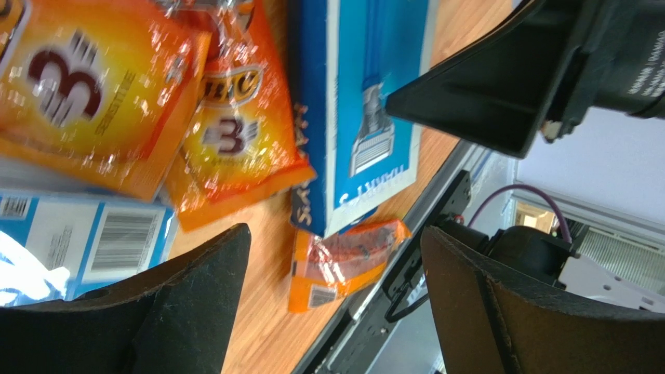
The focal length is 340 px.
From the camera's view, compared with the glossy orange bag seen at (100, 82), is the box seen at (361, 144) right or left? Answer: right
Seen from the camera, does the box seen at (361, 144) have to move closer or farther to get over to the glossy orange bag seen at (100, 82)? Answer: closer
